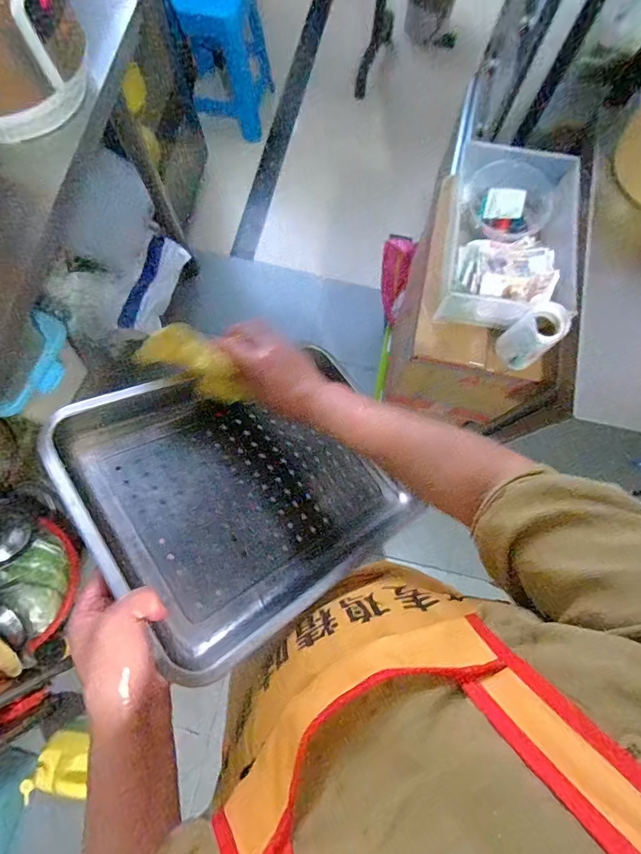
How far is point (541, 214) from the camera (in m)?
0.677
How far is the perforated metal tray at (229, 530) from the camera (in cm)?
50.6
